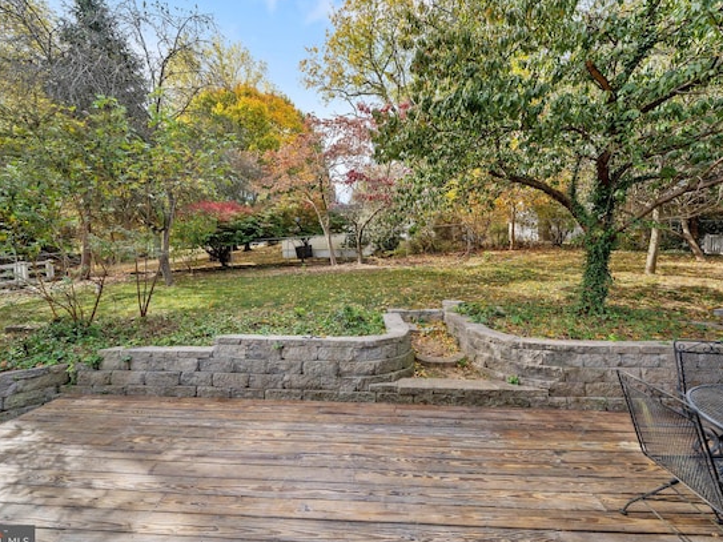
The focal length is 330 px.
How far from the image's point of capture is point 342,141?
8.79 meters

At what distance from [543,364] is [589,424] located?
1.72 feet

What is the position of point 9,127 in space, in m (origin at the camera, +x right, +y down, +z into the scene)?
(-5.13, -2.10, 4.97)

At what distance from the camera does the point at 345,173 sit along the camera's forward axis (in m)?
9.01

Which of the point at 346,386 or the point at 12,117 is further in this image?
the point at 12,117

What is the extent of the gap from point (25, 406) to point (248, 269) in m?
7.33

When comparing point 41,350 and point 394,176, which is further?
point 394,176

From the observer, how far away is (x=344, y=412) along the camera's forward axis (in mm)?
2767

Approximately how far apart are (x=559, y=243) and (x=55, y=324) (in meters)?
14.6

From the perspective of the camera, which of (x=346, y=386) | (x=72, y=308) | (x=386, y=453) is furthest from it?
(x=72, y=308)

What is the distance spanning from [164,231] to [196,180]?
2.58 m

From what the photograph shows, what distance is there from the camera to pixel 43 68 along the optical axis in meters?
5.91

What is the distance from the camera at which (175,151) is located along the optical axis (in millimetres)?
3674

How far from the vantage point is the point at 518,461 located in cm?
209

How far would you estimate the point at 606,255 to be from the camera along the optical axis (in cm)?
373

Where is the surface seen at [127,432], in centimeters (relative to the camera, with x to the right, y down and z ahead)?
(-174, 120, 251)

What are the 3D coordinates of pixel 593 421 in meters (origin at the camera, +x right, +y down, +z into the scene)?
(1.85, 1.20, 2.60)

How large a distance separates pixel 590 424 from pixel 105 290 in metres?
7.91

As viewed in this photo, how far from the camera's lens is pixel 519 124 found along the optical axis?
352 centimetres

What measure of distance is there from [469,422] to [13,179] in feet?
14.8

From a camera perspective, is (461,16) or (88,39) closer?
(461,16)

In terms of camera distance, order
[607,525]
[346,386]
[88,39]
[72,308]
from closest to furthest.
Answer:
[607,525] < [346,386] < [72,308] < [88,39]

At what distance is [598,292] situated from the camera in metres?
3.82
